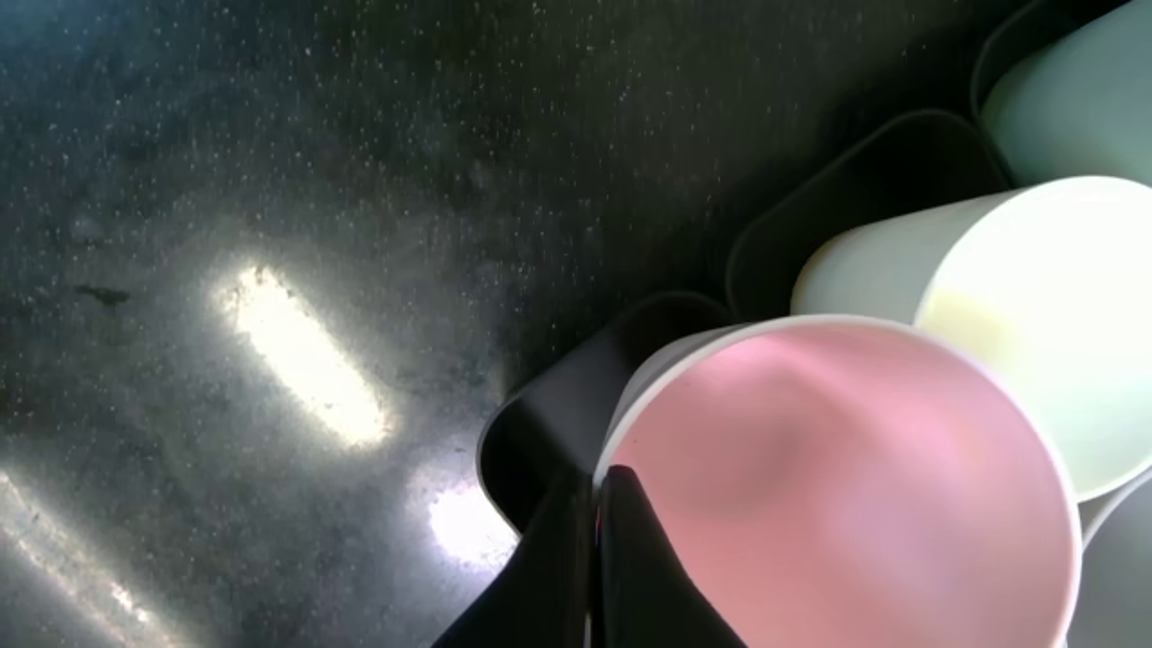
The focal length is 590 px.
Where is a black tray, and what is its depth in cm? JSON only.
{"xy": [922, 164], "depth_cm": 20.5}
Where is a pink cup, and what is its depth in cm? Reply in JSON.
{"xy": [893, 564], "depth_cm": 11.7}
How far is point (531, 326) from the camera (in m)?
0.208
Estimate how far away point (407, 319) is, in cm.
20.3
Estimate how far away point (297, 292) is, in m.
0.198
